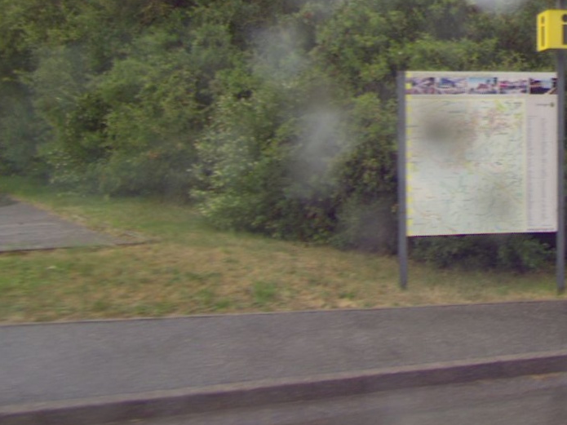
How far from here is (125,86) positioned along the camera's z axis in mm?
14228

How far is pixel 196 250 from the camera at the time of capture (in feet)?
26.3

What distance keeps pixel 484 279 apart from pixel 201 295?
2.98 m

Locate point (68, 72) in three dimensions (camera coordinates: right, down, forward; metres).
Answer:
(-3.96, -2.58, 16.22)

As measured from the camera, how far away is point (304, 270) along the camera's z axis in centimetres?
771

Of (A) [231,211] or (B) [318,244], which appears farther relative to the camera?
(A) [231,211]

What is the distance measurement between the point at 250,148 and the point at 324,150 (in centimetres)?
106

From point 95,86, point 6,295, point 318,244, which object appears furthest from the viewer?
point 95,86

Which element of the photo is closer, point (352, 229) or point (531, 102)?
point (531, 102)

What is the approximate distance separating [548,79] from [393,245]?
8.99ft

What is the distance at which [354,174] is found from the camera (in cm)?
949

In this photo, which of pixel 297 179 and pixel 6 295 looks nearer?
pixel 6 295

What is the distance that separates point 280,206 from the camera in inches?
382

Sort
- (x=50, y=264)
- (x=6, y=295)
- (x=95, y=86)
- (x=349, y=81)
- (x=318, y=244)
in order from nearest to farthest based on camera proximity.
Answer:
(x=6, y=295)
(x=50, y=264)
(x=318, y=244)
(x=349, y=81)
(x=95, y=86)

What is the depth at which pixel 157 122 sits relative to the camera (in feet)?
43.0

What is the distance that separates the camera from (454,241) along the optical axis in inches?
333

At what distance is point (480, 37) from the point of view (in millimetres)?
9622

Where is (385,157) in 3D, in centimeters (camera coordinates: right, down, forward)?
(111, -58, 867)

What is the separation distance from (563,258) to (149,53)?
7.87 metres

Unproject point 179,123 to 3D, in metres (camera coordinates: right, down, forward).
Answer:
(-1.54, -1.33, 12.94)

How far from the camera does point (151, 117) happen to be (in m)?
13.1

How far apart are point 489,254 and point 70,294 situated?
442cm

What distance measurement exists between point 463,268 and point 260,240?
221cm
